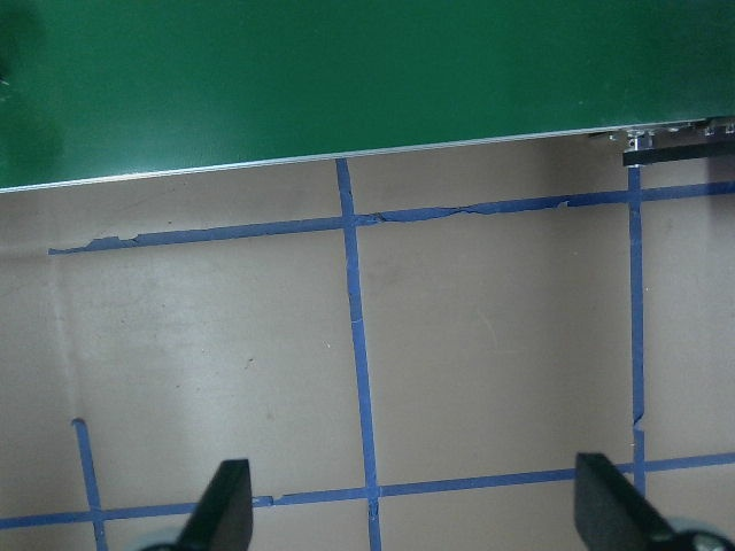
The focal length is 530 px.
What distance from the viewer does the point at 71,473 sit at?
465 mm

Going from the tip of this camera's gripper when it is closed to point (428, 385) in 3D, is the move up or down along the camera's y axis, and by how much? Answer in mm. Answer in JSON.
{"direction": "down", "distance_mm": 36}

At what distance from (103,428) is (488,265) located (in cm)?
35.8

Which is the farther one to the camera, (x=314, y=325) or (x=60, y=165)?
(x=314, y=325)

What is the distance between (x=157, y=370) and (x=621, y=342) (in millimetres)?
396

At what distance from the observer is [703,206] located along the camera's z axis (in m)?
0.440

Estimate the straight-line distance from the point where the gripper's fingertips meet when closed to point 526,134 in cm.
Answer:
26.9

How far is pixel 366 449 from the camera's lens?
466 millimetres

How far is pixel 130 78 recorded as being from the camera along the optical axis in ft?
1.154

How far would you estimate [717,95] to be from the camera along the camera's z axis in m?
0.359

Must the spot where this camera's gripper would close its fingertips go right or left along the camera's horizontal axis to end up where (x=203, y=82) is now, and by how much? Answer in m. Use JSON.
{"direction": "left", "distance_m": 0.121}

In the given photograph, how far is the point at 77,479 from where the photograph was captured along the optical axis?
46.6cm

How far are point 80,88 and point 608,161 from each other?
0.395 m

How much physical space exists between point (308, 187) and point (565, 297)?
233 mm

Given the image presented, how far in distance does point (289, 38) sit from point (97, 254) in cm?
23.8

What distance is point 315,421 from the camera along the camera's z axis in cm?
46.2

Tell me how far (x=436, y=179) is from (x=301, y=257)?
5.05 inches

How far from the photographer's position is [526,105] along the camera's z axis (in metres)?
0.358

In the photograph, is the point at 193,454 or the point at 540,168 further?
the point at 193,454

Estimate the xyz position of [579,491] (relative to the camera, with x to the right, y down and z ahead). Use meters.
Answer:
(0.055, 0.057, 0.141)

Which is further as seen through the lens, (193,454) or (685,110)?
(193,454)

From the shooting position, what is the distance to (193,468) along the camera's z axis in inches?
18.36

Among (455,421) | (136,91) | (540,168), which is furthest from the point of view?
(455,421)

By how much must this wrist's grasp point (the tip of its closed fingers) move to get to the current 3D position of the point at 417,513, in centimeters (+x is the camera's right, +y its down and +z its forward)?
(3.0, 15.4, 31.4)

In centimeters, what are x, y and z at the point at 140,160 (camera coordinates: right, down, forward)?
(-15.4, -7.8, 35.8)

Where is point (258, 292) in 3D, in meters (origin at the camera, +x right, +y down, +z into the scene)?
(-0.093, 0.014, 0.446)

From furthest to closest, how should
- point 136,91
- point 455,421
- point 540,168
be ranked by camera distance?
point 455,421
point 540,168
point 136,91
